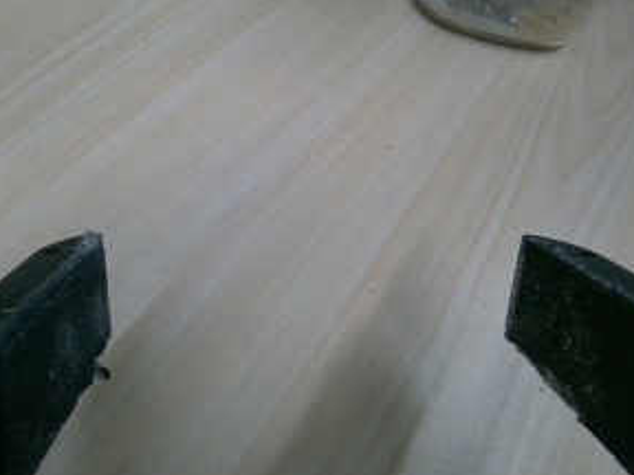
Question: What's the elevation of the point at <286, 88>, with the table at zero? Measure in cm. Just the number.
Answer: 0.0

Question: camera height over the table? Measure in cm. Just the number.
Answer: 11.4

